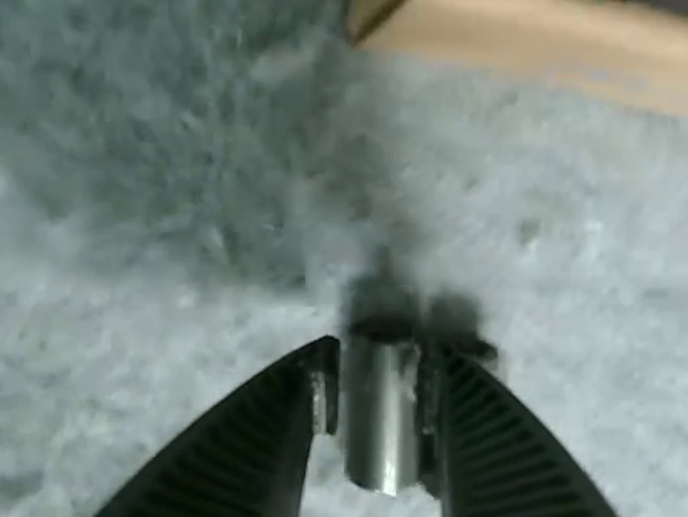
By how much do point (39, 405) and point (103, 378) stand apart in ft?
0.045

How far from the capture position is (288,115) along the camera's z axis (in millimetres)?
131

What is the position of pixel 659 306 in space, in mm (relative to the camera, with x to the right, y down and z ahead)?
(82, 12, 153)

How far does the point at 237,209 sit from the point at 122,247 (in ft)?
0.081

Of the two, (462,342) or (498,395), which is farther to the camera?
(462,342)

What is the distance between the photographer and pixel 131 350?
0.439 ft

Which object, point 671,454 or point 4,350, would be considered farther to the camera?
point 671,454

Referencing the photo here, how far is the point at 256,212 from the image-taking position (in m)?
0.133

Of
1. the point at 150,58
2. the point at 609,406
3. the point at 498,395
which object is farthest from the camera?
the point at 609,406

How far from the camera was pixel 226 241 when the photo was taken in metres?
0.133

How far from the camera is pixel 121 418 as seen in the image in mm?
136

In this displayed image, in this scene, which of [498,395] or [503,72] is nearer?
[498,395]

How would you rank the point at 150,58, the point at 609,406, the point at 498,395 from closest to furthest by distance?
1. the point at 498,395
2. the point at 150,58
3. the point at 609,406

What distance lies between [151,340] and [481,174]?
0.272ft

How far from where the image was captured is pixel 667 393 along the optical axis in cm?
15.7

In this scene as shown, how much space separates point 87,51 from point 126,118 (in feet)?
0.048

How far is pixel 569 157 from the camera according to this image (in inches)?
5.63

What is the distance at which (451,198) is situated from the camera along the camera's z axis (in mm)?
140

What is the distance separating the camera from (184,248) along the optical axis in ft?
0.434

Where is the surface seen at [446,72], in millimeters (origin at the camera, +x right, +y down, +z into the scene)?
(23, -42, 135)

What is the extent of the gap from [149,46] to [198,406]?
0.077 m

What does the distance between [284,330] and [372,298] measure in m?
0.021

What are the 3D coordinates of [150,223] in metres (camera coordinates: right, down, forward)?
(-0.041, -0.008, 0.130)
